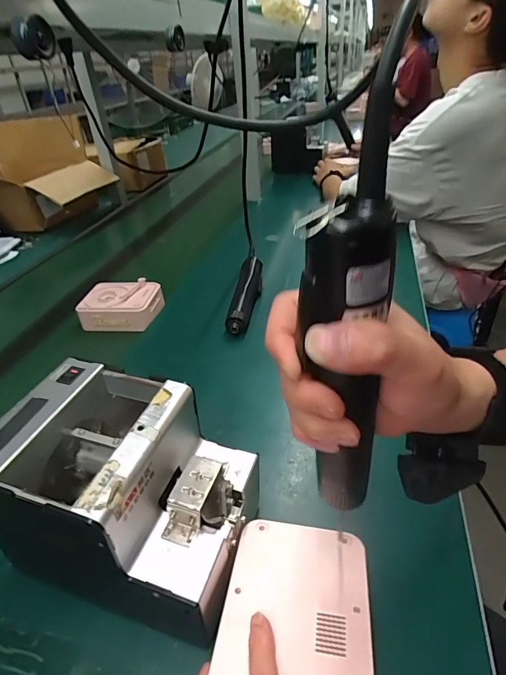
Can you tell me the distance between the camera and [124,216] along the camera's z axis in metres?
1.20

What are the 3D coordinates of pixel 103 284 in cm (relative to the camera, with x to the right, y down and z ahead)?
(-26.7, -9.5, 71.5)

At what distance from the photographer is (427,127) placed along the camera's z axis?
79.7cm

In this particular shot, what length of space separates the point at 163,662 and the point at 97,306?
0.52 metres

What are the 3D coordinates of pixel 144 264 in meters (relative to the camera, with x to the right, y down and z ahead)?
(-0.310, -0.209, 1.146)

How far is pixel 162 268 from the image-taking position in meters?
1.16

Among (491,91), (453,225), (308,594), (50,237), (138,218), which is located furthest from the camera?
(138,218)

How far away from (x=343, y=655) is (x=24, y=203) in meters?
1.18

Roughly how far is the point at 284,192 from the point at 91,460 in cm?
106.9

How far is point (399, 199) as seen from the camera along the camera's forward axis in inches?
35.31

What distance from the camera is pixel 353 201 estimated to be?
0.536 feet

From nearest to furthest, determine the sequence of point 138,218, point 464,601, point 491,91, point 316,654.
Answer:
point 316,654 < point 464,601 < point 491,91 < point 138,218

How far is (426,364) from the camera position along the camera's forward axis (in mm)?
182

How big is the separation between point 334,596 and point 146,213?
1.16 meters

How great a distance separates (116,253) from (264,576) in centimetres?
110.6

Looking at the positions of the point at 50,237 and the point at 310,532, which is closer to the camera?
the point at 310,532

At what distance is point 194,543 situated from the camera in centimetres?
28.8

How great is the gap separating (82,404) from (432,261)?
3.288ft

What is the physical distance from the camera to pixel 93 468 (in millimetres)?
317

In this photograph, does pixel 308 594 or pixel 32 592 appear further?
pixel 32 592

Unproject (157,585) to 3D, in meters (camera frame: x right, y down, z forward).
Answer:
(-0.064, 0.165, 0.266)

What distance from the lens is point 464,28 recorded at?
30.78 inches

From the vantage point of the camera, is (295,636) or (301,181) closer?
(295,636)
